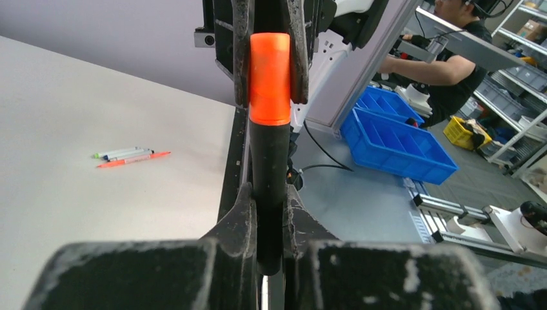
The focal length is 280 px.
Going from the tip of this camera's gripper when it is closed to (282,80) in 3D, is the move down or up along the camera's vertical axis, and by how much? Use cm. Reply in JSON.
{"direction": "up", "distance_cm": 4.6}

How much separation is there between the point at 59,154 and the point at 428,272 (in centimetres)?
62.1

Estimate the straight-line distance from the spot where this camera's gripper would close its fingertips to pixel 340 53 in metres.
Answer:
0.417

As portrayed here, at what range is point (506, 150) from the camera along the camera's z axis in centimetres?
411.0

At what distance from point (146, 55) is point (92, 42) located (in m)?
0.140

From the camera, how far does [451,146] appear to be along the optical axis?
3955mm

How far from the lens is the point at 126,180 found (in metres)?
0.512

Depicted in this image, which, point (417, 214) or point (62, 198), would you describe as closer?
point (62, 198)

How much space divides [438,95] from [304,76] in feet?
5.511

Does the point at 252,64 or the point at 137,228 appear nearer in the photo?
the point at 252,64

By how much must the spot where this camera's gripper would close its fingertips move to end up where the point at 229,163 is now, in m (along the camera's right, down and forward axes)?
(-0.104, -0.002, 0.498)

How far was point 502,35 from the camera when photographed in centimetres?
437.5

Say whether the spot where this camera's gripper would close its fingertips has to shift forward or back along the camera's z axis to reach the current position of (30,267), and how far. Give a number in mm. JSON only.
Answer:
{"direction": "forward", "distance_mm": 214}

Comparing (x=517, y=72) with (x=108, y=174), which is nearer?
(x=108, y=174)

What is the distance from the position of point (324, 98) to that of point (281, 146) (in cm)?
81.6

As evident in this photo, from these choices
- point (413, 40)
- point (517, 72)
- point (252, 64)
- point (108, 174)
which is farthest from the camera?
point (517, 72)

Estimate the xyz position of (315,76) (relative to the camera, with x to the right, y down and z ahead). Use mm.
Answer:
(75, -150, 521)

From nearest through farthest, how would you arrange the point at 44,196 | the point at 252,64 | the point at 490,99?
the point at 252,64
the point at 44,196
the point at 490,99

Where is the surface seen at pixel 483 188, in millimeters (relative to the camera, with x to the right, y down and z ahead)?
(2507, 386, 3300)

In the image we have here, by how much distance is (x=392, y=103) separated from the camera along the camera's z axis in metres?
1.188

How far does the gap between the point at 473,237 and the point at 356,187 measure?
34.6cm

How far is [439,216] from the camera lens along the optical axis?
0.807 meters

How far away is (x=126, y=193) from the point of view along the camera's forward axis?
49.3 centimetres

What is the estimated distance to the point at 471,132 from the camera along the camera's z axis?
12.946 feet

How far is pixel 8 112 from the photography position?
0.523 metres

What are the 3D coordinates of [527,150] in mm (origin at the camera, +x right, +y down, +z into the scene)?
(3708, -88, 4021)

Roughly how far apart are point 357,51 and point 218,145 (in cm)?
48.2
